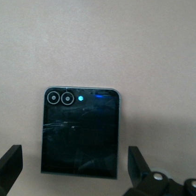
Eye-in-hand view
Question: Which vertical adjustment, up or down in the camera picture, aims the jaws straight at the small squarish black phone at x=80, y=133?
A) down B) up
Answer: B

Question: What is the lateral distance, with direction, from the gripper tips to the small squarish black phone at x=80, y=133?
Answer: right by 0.3 cm

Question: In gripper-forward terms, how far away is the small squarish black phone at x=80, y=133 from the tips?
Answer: 0.8 cm

